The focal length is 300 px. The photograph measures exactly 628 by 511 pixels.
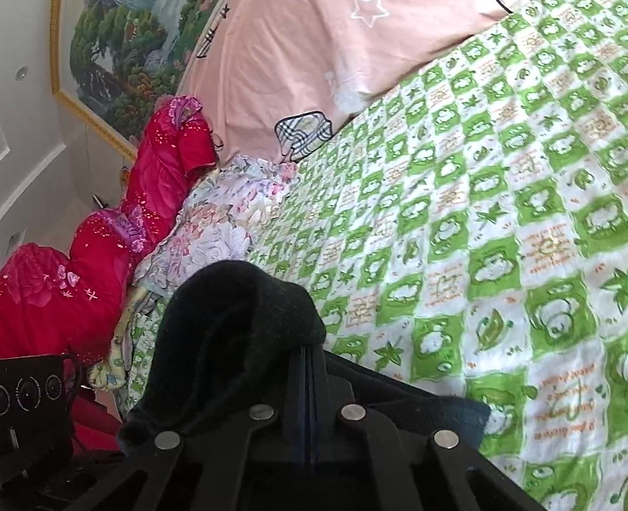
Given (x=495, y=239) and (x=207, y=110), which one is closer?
(x=495, y=239)

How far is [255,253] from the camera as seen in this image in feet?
1.938

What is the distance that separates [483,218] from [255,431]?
0.211 metres

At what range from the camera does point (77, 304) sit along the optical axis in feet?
1.534

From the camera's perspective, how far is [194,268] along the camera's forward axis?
629mm

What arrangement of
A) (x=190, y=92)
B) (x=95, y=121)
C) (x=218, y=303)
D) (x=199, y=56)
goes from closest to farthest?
1. (x=218, y=303)
2. (x=199, y=56)
3. (x=190, y=92)
4. (x=95, y=121)

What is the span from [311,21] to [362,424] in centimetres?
56.0

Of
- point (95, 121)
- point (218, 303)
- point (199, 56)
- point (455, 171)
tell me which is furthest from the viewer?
point (95, 121)

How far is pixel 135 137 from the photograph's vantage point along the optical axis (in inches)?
49.69

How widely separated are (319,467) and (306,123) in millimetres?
621

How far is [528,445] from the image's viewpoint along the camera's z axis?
0.287ft

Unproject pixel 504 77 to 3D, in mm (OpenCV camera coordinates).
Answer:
(227, -215, 258)

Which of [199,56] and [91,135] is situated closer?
[199,56]

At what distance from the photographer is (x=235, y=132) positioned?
2.268 ft

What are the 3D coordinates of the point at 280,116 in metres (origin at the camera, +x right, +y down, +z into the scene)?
(-0.069, -0.298, 0.595)

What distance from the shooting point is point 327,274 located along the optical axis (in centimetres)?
34.6

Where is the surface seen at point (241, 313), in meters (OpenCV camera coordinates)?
(-0.032, 0.026, 0.130)

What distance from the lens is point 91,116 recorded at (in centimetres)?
122.8

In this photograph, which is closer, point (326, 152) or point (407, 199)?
point (407, 199)

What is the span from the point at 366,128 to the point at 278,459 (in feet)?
1.632

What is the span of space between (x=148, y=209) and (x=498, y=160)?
0.749m

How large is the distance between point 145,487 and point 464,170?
316 mm

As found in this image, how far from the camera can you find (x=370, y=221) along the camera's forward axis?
1.104 ft
